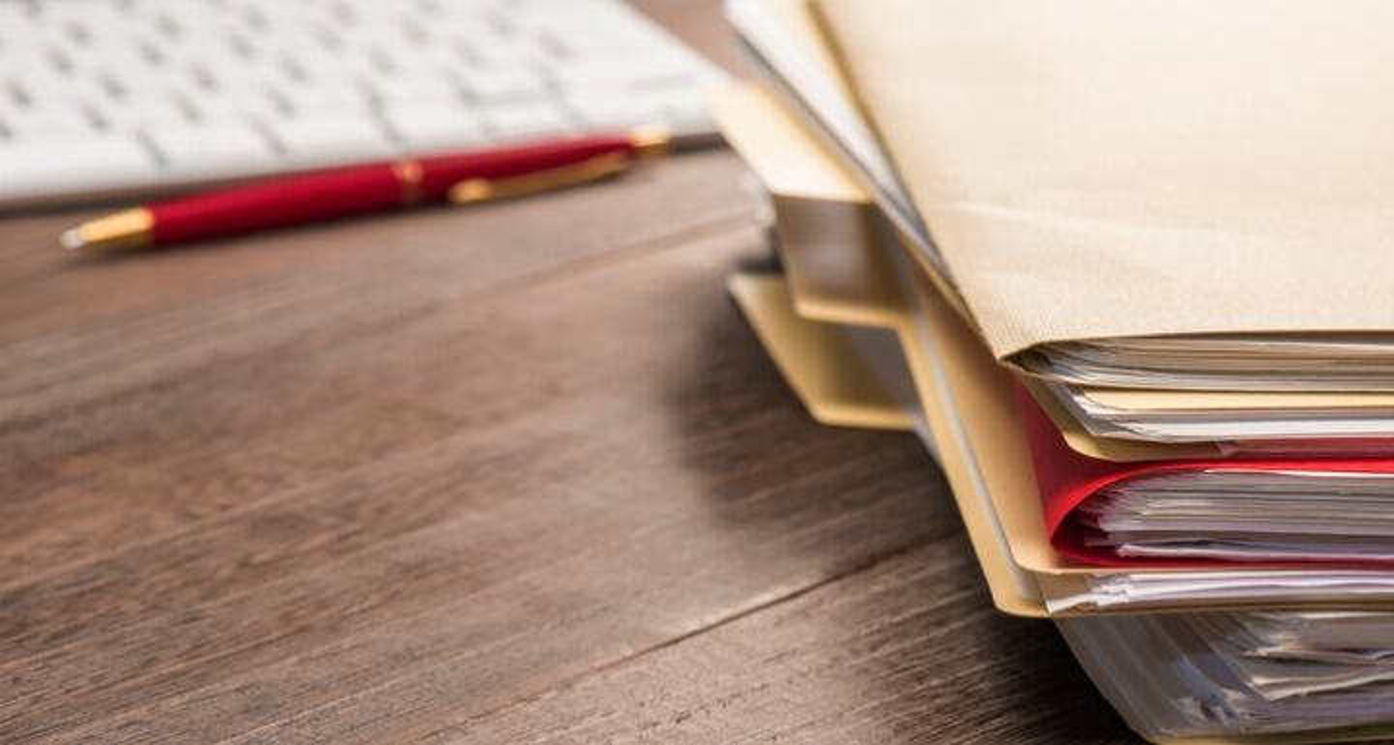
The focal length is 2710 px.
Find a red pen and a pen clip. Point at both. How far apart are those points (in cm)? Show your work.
Red pen: at (370, 188), depth ≈ 57.8 cm
Pen clip: at (541, 180), depth ≈ 59.1 cm
Difference in the image plane ≈ 3.6 cm
Depth difference = 59.1 - 57.8 = 1.3 cm
Straight-line distance = √(difference in the image plane² + depth difference²) = √(3.6² + 1.3²) = 3.8 cm
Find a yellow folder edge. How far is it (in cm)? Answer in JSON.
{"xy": [816, 358], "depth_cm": 51.5}
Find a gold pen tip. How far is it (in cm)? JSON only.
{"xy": [111, 231], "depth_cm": 56.1}
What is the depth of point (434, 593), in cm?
45.8
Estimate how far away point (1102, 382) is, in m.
0.413
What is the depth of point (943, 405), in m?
0.462
